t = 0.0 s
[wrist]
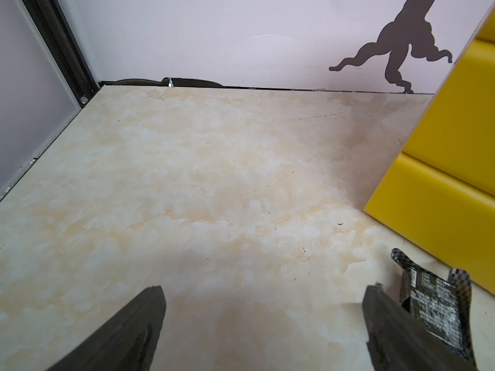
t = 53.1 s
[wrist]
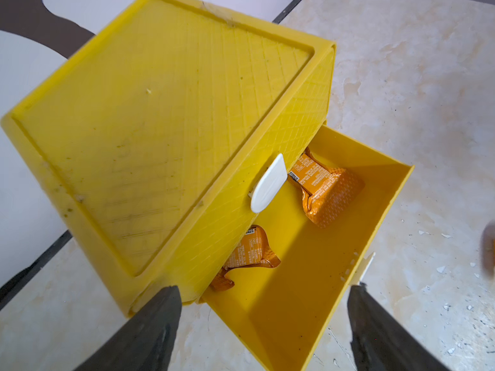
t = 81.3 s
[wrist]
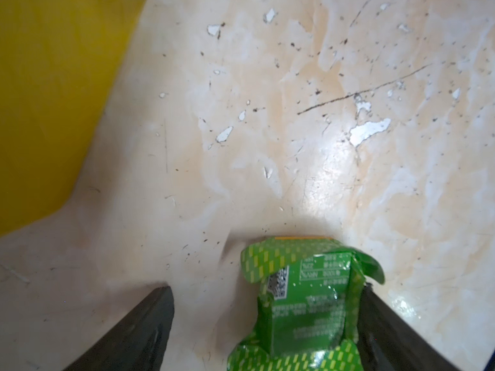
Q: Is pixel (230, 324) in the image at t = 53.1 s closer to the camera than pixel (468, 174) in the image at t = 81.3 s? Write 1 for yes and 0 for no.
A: 0
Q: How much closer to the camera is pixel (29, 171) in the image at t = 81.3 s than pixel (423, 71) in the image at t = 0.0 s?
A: 0.355 m
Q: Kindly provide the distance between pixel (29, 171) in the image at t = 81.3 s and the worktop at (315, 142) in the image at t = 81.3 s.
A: 0.100 m
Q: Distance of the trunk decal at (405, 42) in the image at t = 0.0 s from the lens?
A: 0.386 m
